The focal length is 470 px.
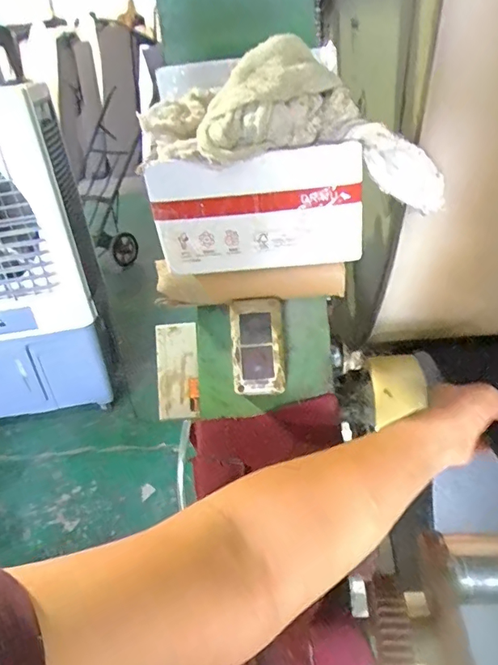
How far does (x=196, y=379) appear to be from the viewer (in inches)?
17.05

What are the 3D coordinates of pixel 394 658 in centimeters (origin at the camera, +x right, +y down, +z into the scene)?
(10.1, 22.7, 33.0)

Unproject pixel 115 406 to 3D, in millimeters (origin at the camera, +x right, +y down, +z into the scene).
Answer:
(-681, 377, 2412)

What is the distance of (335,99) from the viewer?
1.078 feet

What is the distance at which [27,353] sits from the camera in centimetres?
218.4

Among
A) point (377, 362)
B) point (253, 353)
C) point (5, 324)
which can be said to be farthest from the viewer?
point (5, 324)

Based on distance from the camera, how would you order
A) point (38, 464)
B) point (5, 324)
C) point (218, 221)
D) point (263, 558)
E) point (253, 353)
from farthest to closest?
1. point (38, 464)
2. point (5, 324)
3. point (253, 353)
4. point (218, 221)
5. point (263, 558)

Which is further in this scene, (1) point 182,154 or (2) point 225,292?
(2) point 225,292

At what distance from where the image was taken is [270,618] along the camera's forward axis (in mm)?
269

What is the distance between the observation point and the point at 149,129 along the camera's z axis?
1.149 feet

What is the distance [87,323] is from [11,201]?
616 mm

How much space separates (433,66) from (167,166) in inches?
7.41

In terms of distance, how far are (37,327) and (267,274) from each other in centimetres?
199.7

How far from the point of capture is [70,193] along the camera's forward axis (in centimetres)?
218.1

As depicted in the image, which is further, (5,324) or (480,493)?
(5,324)

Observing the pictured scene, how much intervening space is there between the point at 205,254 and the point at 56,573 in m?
0.224

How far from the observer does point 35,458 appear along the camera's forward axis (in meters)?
2.368

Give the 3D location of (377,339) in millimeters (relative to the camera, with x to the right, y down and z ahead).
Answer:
(183, 10, 673)

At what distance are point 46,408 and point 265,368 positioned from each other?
91.95 inches

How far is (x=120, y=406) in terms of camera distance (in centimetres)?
238.2

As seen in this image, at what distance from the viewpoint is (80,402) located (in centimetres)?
244.9

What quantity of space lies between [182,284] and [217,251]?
50 mm

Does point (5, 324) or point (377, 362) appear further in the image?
point (5, 324)
